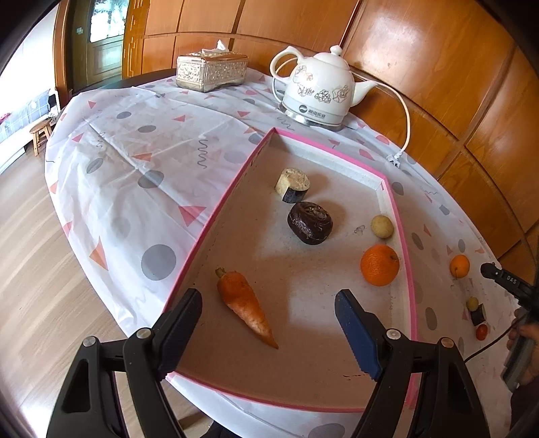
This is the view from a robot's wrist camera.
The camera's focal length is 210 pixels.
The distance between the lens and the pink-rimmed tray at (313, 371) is 12.2 cm.
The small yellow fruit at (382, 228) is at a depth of 21.2 cm.
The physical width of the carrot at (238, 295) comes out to 1.6 cm.
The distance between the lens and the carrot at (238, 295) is 12.6 cm.
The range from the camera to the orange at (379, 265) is 15.9 cm.
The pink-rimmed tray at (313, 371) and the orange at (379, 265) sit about 10.2 cm from each other.
